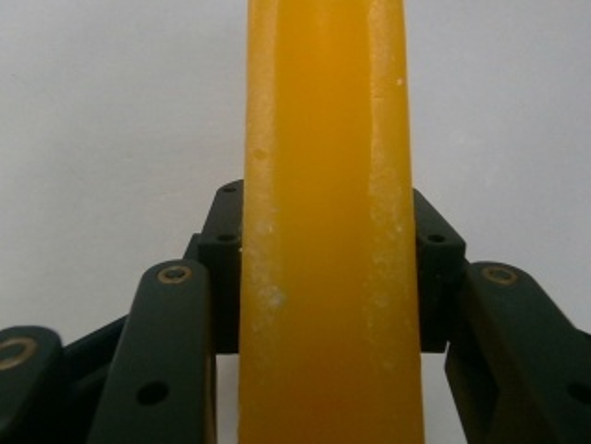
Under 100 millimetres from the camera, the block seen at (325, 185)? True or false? True.
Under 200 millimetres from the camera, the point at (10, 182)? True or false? True.
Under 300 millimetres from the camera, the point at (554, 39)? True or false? True.
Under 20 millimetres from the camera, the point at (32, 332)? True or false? False.
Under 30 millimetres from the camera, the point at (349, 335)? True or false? False.
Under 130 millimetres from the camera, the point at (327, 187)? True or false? True.
